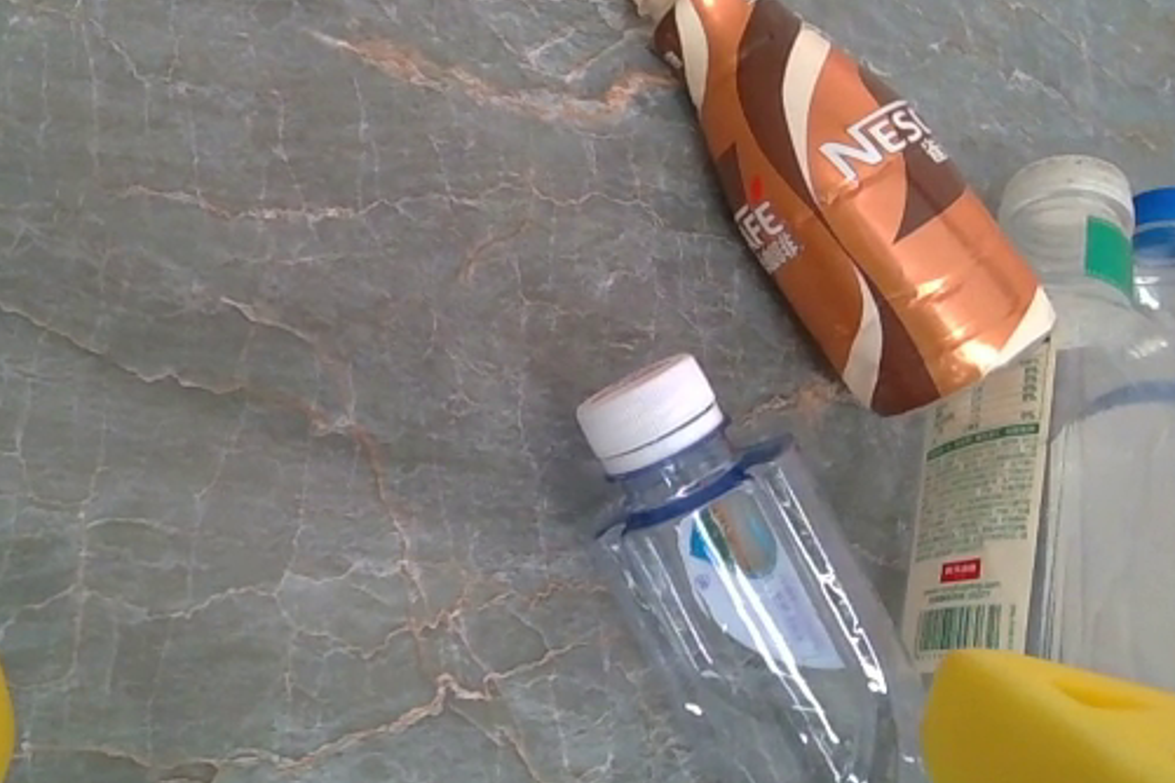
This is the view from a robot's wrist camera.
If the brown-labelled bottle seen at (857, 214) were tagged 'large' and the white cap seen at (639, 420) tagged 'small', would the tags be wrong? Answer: No.
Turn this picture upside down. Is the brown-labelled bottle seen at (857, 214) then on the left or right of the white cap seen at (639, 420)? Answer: Left.
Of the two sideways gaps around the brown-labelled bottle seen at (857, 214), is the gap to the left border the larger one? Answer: Yes.
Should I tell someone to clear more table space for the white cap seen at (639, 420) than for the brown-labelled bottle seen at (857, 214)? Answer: No.
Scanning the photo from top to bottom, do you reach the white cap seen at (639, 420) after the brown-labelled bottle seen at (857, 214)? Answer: Yes.
